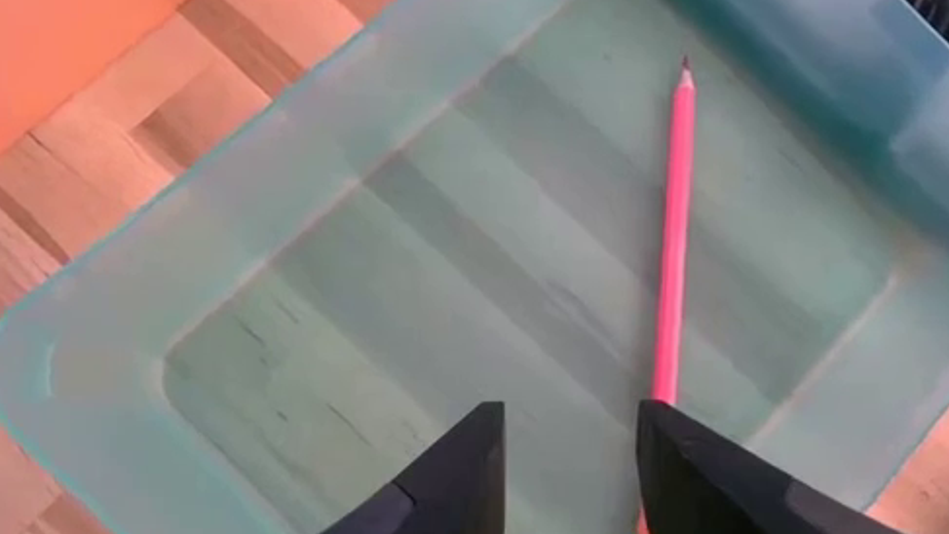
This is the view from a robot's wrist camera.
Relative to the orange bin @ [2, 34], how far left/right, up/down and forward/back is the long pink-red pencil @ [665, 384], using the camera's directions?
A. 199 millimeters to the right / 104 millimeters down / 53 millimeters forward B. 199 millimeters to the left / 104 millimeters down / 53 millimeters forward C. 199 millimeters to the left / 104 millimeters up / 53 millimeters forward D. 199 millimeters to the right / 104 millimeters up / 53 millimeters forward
A
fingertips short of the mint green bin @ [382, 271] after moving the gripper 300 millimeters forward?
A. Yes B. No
B
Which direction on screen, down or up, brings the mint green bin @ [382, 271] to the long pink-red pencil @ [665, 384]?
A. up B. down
B
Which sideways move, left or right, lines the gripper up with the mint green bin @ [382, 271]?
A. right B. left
B
